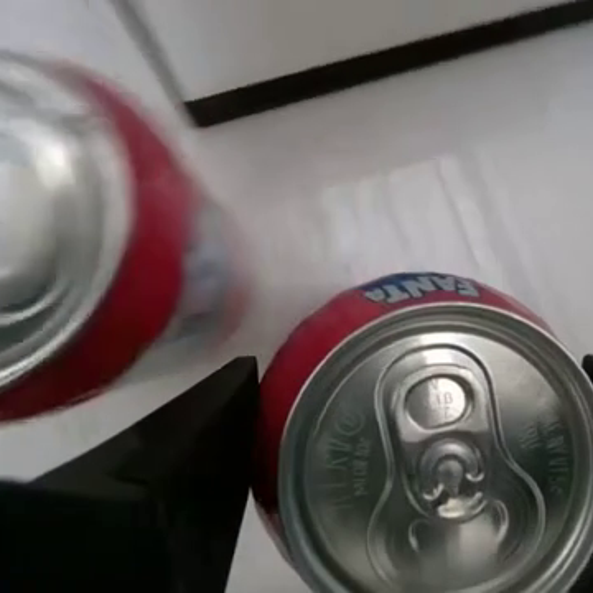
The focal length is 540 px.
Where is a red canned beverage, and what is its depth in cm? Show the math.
Position in the image: (40, 246)
Endpoints: (45, 63), (45, 410)
Size in pixels = 410 − 63 = 347 px
Physical size ≈ 5.0 cm
Distance = focal length × physical size / size in pixels = 540 × 5.0 / 347 = 7.8 cm
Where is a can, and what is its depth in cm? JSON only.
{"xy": [435, 471], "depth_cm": 8.0}
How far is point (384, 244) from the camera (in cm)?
19.8
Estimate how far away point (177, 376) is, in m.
0.188
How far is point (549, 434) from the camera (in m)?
0.082
